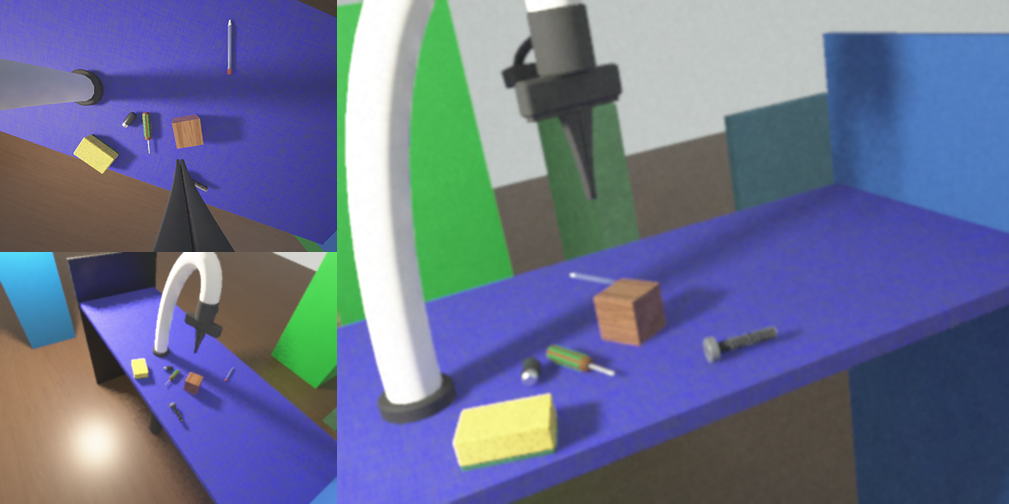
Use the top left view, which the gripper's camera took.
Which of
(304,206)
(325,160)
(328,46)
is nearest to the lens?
(328,46)

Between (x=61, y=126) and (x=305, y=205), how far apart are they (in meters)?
0.780

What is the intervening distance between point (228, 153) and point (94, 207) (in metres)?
1.752

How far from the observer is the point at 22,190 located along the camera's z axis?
145.4 cm

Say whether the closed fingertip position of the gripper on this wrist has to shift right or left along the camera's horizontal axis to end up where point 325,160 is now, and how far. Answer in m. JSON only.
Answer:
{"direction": "right", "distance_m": 0.429}

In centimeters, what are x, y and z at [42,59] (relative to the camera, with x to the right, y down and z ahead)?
(-32.4, -17.2, 32.0)

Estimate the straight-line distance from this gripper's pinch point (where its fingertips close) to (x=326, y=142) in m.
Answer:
0.453

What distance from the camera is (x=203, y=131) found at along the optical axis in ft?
1.137

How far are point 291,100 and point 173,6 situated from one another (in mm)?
366

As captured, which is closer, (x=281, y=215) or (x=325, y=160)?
(x=325, y=160)

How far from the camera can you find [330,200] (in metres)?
0.380

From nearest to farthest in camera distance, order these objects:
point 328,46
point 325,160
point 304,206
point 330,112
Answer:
point 328,46 → point 330,112 → point 325,160 → point 304,206

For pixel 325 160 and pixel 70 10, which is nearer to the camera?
pixel 70 10

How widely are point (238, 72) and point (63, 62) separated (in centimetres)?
44.3

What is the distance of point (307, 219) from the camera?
0.401m

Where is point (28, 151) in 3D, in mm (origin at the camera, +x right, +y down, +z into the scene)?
(-1484, 269, 1321)

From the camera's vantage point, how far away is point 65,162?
1.333m

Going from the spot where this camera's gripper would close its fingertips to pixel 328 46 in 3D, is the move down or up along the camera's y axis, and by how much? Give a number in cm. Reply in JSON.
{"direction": "up", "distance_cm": 22.8}

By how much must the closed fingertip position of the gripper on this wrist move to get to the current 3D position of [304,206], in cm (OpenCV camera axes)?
(41.1, 20.6, 23.3)

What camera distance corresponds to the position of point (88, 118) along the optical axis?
0.354m

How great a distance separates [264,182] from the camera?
0.376 m

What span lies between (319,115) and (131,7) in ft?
1.753

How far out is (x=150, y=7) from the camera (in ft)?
0.926

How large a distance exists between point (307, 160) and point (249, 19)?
0.406m

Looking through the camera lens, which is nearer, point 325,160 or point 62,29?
point 62,29

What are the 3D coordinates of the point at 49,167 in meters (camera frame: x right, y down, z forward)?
(-1.304, 0.456, 1.359)

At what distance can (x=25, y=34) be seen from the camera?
0.308 metres
